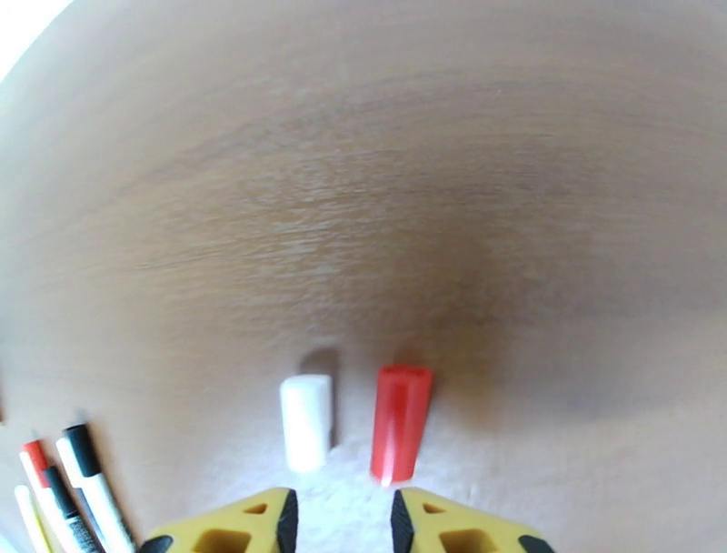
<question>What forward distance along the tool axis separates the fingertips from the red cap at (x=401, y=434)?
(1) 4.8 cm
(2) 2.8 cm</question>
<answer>(2)</answer>
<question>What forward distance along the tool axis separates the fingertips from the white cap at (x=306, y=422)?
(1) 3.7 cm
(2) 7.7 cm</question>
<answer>(1)</answer>
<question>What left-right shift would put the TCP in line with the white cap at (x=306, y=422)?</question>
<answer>left: 1.9 cm</answer>
